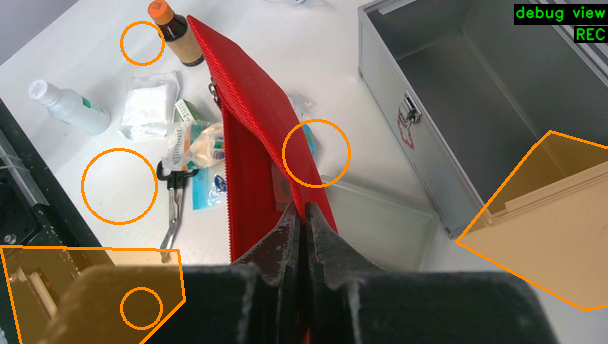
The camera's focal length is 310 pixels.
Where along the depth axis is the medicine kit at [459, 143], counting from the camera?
From where the picture was taken, the medicine kit at [459, 143] is about 0.379 metres away.
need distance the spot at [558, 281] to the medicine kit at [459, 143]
The distance of the spot at [558, 281] from the medicine kit at [459, 143] is about 0.179 metres.
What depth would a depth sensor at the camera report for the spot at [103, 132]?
In this image, the depth of the spot at [103, 132] is roughly 0.474 metres.
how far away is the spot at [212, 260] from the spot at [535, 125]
A straight line from the spot at [535, 125] to the spot at [212, 260] would be 0.427 metres long.
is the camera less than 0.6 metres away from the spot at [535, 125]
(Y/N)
Y
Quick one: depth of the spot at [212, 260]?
The range from the camera to the spot at [212, 260] is 0.387 metres.
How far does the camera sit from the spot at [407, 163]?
Looking through the camera, the spot at [407, 163] is about 0.385 metres away.
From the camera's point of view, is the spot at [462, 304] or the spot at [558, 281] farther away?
Of the spot at [558, 281] and the spot at [462, 304], the more remote from the camera is the spot at [558, 281].
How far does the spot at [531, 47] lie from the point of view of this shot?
From the lens, the spot at [531, 47] is about 0.326 metres away.
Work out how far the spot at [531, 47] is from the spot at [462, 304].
The spot at [531, 47] and the spot at [462, 304] are 0.398 metres apart.
